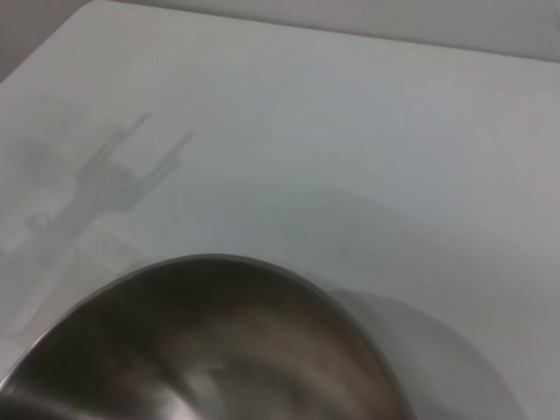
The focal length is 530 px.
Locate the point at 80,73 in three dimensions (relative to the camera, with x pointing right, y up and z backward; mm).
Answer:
(-224, 151, -583)

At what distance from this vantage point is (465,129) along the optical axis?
0.349 metres

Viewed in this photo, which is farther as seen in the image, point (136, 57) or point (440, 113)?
point (136, 57)

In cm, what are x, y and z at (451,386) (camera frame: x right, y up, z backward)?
(8.1, -8.6, -26.2)

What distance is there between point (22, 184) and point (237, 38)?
24.5 cm

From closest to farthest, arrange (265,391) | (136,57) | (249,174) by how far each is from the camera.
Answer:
(265,391), (249,174), (136,57)

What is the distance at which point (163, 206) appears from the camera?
413 millimetres

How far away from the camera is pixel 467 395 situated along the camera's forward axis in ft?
0.844

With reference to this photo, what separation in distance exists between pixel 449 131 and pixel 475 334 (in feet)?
0.465

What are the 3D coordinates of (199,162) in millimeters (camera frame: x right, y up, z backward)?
(-70, 40, -428)

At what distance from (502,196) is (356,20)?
8.08 inches

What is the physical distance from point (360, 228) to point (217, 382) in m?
0.126

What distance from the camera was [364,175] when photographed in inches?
14.10

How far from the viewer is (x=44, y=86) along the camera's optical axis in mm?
597

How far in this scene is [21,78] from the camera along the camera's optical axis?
2.068 ft

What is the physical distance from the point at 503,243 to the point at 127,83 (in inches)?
15.65

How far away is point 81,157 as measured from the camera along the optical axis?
0.490 metres

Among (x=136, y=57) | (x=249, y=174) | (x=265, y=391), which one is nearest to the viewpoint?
(x=265, y=391)

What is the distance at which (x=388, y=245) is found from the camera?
0.321 meters

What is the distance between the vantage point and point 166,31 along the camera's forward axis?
1.862ft

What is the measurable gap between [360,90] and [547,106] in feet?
0.431

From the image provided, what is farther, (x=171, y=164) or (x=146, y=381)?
(x=171, y=164)

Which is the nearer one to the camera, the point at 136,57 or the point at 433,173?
the point at 433,173
